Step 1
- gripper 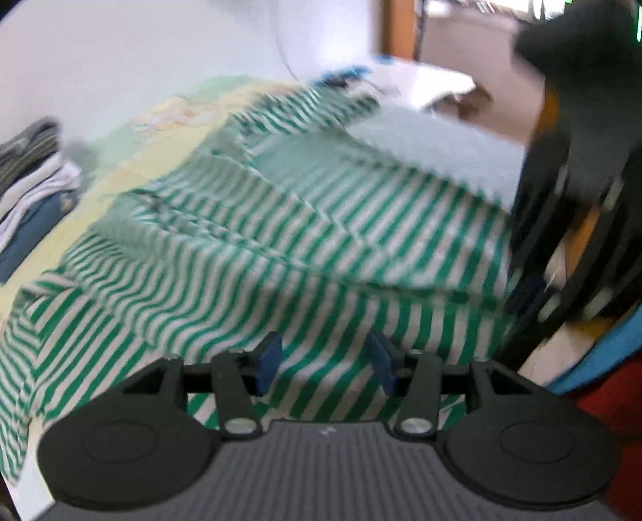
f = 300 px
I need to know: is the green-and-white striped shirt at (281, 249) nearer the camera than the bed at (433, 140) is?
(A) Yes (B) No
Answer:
(A)
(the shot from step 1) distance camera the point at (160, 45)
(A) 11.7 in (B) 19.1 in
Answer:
(B)
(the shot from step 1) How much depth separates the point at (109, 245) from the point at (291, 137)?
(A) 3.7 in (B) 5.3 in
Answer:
(B)
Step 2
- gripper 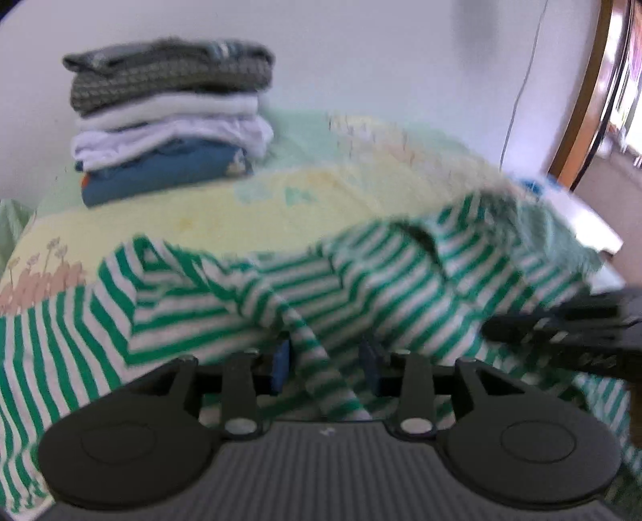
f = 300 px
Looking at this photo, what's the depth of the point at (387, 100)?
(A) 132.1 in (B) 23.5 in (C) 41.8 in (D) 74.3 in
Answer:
(B)
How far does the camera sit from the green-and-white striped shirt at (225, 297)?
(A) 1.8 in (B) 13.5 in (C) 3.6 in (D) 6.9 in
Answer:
(D)
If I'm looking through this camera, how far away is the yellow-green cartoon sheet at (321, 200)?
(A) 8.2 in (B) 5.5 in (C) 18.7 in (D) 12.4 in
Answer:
(D)
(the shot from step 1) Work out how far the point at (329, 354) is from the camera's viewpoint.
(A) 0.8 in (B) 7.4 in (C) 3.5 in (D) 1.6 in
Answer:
(B)
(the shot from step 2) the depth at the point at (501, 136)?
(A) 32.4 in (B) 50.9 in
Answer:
(A)
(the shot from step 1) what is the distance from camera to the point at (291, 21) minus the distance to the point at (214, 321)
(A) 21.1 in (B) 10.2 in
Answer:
(A)
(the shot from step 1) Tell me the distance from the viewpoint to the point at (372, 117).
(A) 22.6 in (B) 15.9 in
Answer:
(B)
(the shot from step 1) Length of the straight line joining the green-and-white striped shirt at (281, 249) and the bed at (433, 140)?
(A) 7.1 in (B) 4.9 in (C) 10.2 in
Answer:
(C)
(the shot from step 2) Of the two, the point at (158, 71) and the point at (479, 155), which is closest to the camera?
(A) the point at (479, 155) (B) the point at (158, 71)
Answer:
(B)
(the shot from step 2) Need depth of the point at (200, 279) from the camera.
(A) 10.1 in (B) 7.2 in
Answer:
(B)
